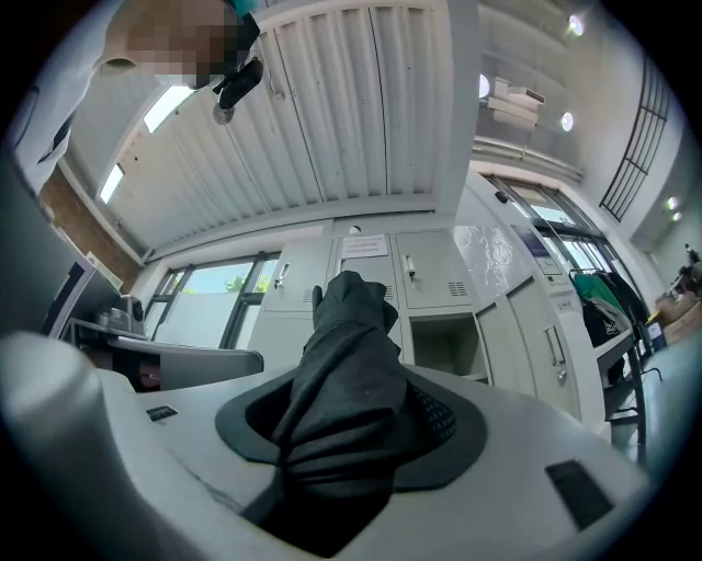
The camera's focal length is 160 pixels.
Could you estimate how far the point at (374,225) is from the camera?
159.7 centimeters.

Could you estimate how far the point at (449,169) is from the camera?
116.8 centimeters.

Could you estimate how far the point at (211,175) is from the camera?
140.0 centimeters.

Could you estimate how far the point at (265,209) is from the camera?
183.8 centimeters.

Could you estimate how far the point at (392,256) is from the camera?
71.8 centimeters.

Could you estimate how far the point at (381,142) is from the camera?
125.3 centimeters.

